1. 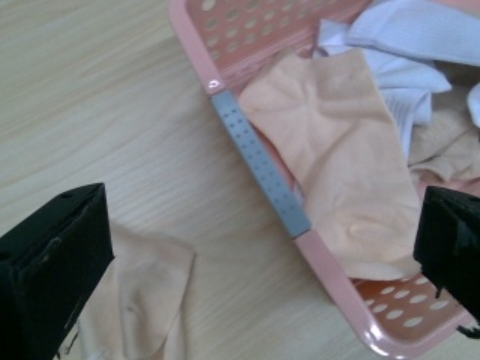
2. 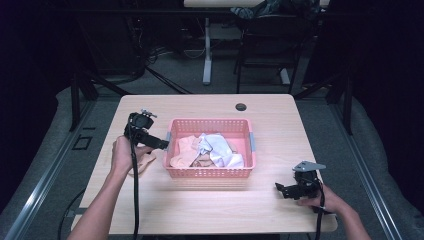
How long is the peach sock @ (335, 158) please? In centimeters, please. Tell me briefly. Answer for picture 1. Looks like 17.1 cm.
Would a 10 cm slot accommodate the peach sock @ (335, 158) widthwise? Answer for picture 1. yes
